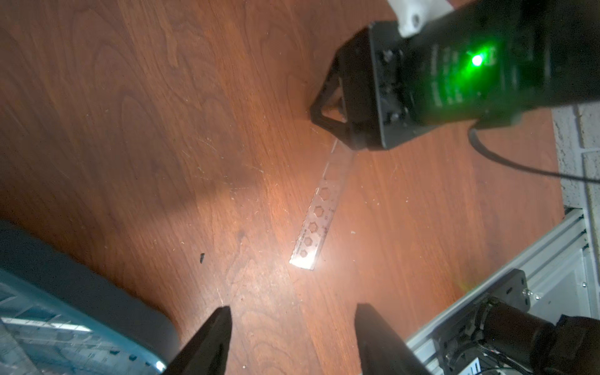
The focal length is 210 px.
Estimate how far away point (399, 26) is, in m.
0.13
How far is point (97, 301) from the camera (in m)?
0.14
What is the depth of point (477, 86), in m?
0.10
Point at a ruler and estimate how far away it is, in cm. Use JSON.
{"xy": [328, 193], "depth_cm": 23.3}
